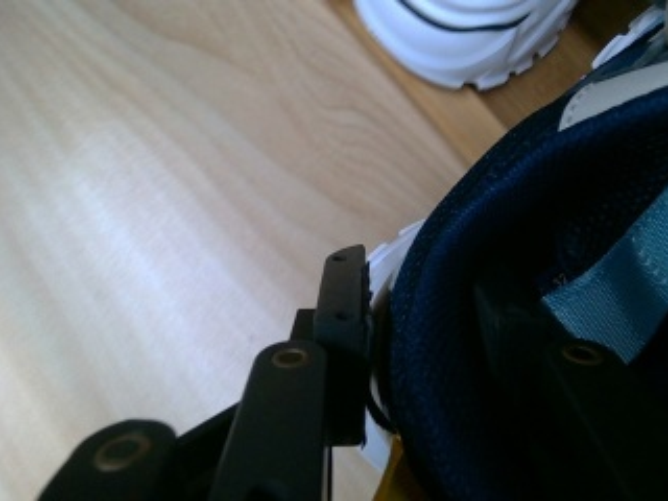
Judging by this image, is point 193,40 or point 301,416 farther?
point 193,40

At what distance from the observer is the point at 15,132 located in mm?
209

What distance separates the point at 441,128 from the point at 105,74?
0.15m

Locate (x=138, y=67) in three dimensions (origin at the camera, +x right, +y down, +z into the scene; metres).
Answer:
(-0.086, -0.081, 0.208)

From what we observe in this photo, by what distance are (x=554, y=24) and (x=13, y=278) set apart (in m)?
0.24

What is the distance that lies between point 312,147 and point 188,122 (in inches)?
2.17

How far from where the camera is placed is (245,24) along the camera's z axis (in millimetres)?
207

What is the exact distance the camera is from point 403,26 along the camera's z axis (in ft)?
0.54

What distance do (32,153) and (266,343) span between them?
0.435 feet

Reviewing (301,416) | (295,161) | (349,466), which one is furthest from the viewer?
(295,161)

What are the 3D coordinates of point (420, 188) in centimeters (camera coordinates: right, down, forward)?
(3.6, -2.6, 18.7)

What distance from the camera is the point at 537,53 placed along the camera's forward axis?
176mm

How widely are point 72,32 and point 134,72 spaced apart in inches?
1.43

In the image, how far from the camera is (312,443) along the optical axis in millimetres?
52

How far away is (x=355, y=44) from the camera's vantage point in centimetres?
20.0

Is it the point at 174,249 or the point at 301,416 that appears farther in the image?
the point at 174,249

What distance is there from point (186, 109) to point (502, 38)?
0.436 ft

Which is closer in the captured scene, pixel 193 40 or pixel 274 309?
pixel 274 309

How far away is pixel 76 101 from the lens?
0.21m

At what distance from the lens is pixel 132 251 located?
196 mm

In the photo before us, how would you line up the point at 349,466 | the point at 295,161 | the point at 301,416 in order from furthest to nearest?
the point at 295,161 > the point at 349,466 > the point at 301,416

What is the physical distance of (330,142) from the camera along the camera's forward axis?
19.4 centimetres

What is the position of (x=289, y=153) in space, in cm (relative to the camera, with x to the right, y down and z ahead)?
(-1.9, -4.1, 19.5)
